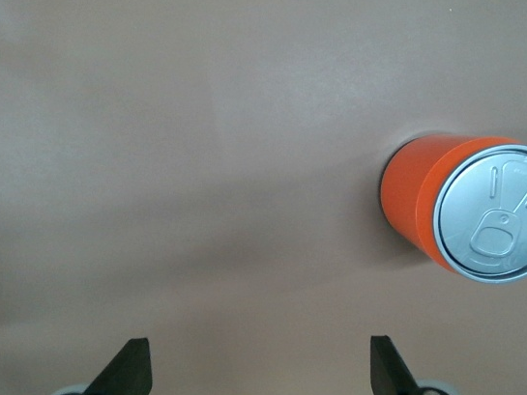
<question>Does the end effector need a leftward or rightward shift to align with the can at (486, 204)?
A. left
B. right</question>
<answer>B</answer>
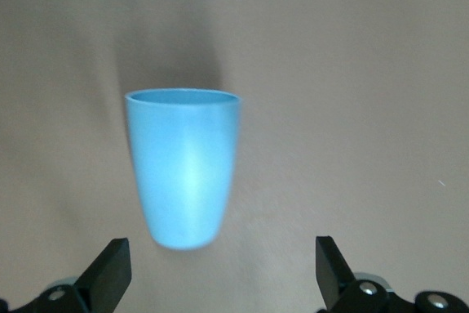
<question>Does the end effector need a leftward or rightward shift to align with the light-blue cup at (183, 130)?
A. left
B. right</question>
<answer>A</answer>
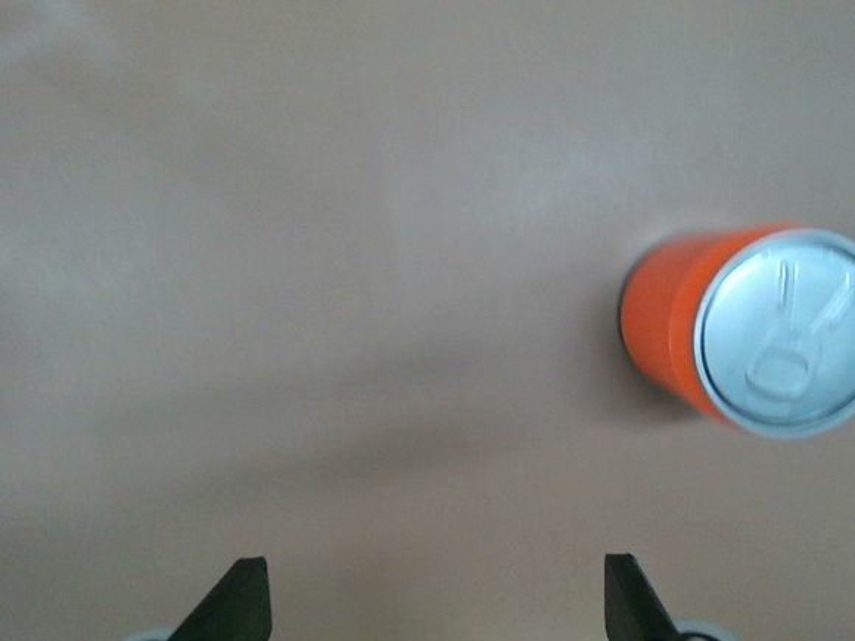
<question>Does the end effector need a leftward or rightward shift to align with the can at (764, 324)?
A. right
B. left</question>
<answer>A</answer>
